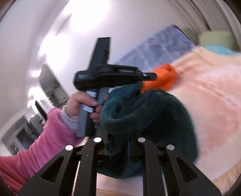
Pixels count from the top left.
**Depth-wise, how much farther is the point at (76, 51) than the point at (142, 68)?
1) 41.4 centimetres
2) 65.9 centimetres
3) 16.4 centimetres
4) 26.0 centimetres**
1) 41.4 centimetres

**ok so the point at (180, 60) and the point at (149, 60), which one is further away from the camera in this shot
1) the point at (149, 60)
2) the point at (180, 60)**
1) the point at (149, 60)

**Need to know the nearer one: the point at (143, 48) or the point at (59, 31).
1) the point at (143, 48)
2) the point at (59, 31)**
1) the point at (143, 48)

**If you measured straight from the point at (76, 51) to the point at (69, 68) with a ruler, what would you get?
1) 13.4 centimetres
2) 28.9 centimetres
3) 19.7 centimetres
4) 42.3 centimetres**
4) 42.3 centimetres

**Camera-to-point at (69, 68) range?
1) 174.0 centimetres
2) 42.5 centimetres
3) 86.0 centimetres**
1) 174.0 centimetres

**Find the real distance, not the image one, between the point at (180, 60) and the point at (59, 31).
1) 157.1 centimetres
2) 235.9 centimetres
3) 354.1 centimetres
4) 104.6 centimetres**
2) 235.9 centimetres

